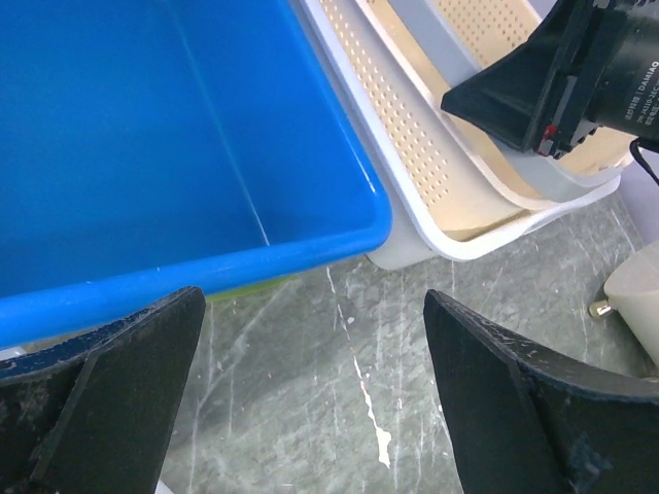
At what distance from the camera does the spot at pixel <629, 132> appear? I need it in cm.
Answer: 22.3 cm from the camera.
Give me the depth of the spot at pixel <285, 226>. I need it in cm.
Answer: Approximately 36.8 cm.
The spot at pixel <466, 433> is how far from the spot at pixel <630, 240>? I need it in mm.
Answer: Just about 756 mm.
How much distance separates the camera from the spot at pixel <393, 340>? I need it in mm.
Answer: 452 mm.
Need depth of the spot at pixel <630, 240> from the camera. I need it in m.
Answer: Approximately 0.688 m.
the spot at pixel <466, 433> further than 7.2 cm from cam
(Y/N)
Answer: Y
